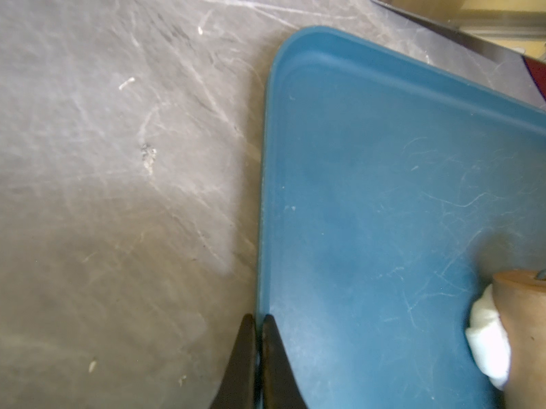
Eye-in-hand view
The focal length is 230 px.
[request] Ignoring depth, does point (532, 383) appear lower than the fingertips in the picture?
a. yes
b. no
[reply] a. yes
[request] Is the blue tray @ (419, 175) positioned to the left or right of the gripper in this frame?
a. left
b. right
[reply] b. right
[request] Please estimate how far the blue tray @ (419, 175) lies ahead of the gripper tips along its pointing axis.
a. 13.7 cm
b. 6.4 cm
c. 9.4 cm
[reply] b. 6.4 cm
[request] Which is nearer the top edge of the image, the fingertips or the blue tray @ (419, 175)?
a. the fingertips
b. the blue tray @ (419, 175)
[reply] b. the blue tray @ (419, 175)
